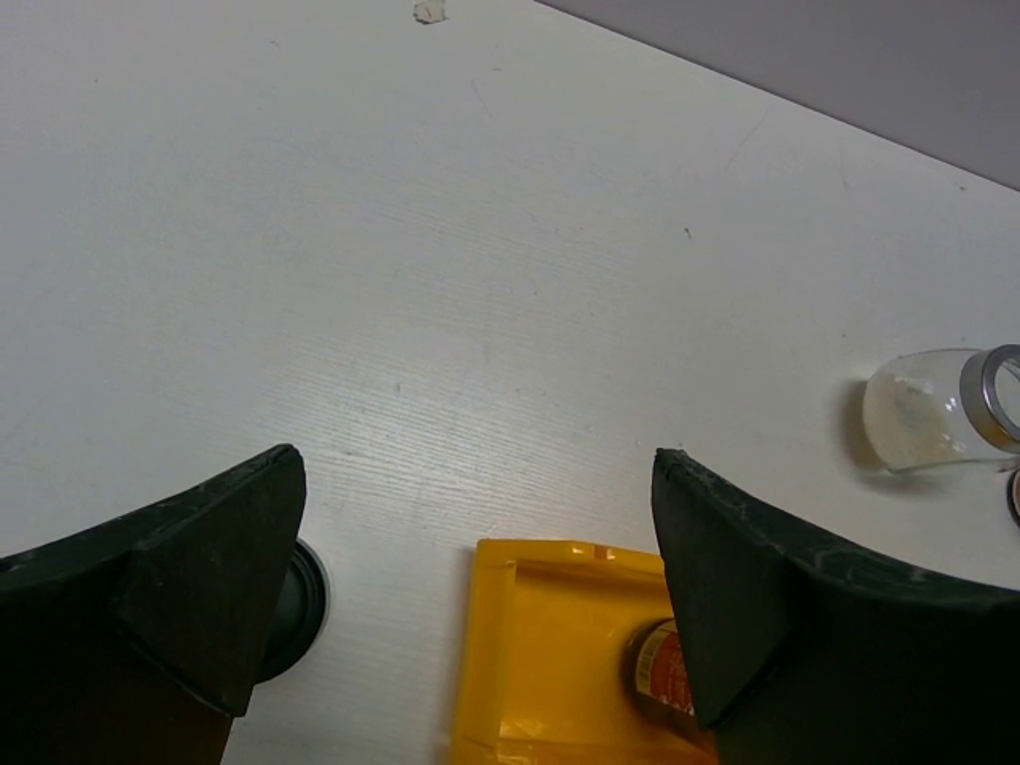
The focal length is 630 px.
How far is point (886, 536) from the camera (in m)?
0.458
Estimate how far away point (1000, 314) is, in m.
0.545
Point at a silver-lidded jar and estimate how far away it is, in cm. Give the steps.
Position in the image: (941, 407)
Opposite edges: (939, 351), (946, 462)
Size in pixels = √((946 − 939)² + (462 − 351)²) = 111 px
Actual size ≈ 7.4 cm
Distance = focal length × actual size / size in pixels = 630 × 7.4 / 111 = 42.0 cm
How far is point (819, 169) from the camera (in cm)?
54.0
